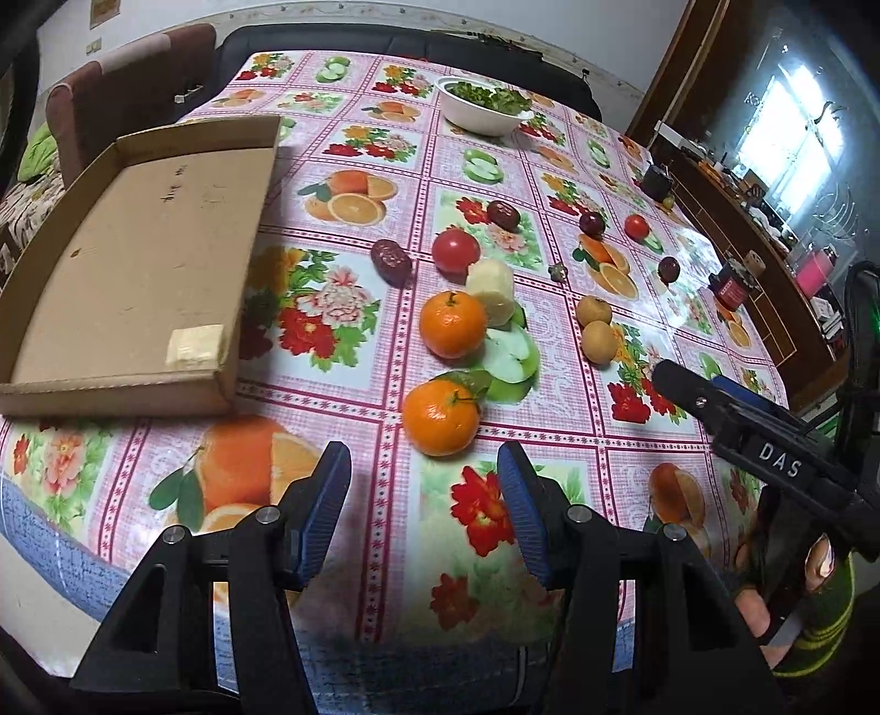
**Question:** Taking image rows numbered from the top, is the row of the leaf minus the row of the dark date negative or positive?
**Answer:** Positive

**Question:** When handing tools across in bottom-to-top image order, which of the leaf or the dark date passes over last?
**Answer:** The dark date

**Question:** Which side of the frame should the arm head for if it wants to avoid the cardboard tray seen at [132, 379]: left or right?
**Answer:** Right

